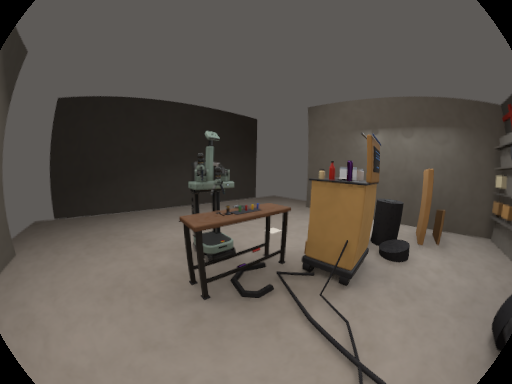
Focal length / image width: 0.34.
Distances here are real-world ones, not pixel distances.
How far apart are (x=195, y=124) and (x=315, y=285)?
5939 millimetres

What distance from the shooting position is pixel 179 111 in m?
5.19

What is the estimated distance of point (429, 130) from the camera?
2.81m

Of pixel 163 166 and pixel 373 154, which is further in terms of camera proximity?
pixel 163 166

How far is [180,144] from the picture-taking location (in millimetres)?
5415

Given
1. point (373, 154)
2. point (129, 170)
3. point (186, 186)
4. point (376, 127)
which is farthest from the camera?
point (186, 186)

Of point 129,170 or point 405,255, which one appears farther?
point 129,170

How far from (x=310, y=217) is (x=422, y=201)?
3099 millimetres

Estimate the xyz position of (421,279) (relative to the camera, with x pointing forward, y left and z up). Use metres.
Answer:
(1.372, -2.172, -1.148)

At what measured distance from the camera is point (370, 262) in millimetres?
2090

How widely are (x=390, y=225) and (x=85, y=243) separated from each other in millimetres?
5510

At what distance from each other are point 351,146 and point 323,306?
4.69 m

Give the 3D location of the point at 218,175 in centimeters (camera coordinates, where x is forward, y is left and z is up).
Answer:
(175.4, 38.0, 16.7)

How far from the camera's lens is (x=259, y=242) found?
9.916 ft

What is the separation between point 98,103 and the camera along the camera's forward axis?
3.27 metres

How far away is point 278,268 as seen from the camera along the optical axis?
215.7cm

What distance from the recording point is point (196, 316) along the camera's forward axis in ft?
4.04

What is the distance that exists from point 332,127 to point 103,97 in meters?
7.30

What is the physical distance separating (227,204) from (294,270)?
449.9 cm

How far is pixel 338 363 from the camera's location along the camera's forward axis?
71.0 centimetres

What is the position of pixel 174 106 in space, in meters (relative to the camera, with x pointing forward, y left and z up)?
(5.030, 2.748, 2.883)

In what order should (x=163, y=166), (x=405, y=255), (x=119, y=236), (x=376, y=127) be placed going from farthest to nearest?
(x=163, y=166) → (x=376, y=127) → (x=119, y=236) → (x=405, y=255)
